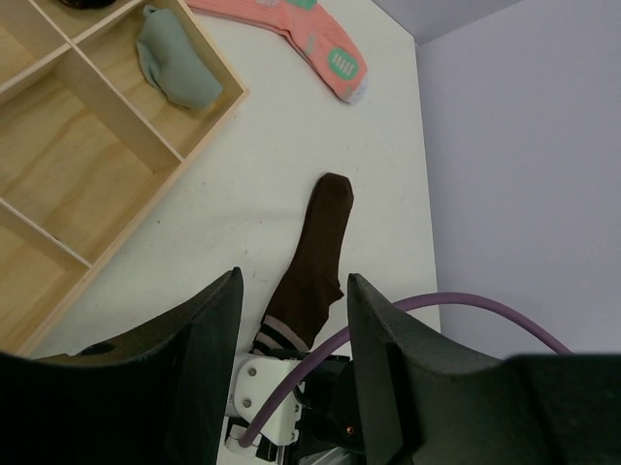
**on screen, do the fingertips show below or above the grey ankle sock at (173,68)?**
Below.

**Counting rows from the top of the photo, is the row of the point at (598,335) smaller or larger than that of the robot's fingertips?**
Larger.

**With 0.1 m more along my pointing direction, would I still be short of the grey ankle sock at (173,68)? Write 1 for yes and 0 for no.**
1

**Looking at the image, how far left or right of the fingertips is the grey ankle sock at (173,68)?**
Left 0.116 m.

